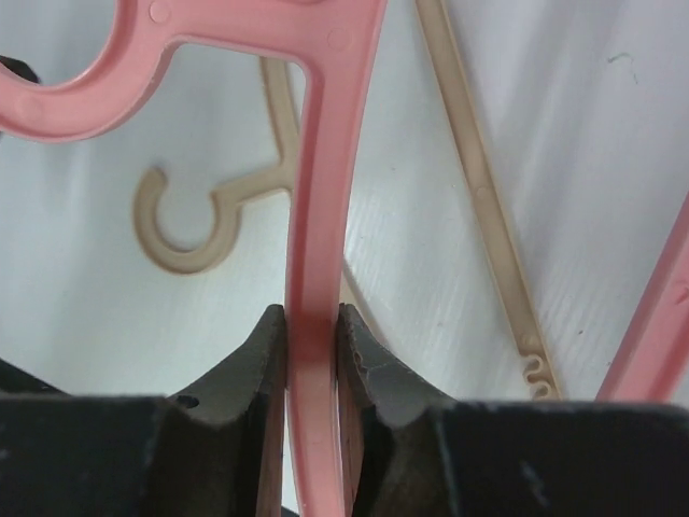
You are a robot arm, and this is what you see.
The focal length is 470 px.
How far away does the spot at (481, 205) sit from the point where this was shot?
25.0 cm
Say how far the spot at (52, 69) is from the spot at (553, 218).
34.4 cm
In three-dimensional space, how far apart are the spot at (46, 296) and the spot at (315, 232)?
30.8 cm
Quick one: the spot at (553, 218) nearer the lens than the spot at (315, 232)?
no
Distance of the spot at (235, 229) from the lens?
29.1 cm
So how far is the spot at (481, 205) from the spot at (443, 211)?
2.0 cm
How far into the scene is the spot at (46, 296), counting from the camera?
33.7 cm
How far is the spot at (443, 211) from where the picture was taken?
25.7 cm
